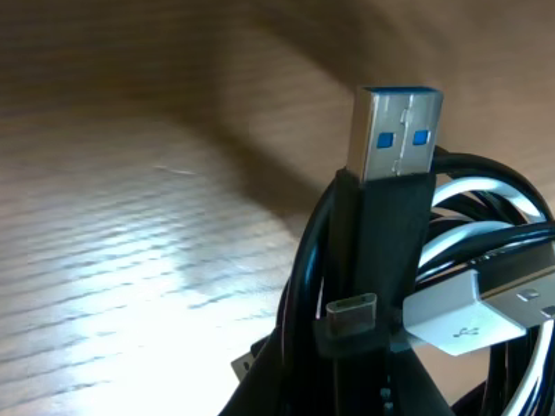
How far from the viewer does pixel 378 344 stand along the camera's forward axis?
75mm

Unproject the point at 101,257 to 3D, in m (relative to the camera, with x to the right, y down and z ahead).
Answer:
(-0.058, 0.016, 0.160)

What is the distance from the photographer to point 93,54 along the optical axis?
0.14m

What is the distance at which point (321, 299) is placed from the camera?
82 mm

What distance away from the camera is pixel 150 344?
6.77 inches

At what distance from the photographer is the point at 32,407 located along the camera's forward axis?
0.542ft

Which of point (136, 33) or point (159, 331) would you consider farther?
point (159, 331)

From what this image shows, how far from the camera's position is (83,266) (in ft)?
0.52

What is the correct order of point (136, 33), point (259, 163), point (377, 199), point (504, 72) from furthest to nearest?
point (504, 72), point (259, 163), point (136, 33), point (377, 199)

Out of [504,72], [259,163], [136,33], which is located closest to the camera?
[136,33]

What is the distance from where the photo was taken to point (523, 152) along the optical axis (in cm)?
20.4

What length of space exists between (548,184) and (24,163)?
0.23 m

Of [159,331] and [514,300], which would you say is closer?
[514,300]

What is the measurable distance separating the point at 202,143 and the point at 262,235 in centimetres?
4.1

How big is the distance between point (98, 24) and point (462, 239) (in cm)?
12.4

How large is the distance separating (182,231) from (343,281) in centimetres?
9.8

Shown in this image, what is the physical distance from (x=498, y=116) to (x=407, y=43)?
59 mm

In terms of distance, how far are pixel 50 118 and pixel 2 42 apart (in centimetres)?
2.4

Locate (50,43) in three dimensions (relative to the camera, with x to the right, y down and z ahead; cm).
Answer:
(-6.6, -4.9, 14.1)

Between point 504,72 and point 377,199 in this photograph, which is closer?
point 377,199

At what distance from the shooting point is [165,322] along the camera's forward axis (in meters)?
0.17

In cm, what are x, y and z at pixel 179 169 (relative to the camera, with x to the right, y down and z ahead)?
(-3.3, -1.3, 16.0)

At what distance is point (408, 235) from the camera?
7.8cm
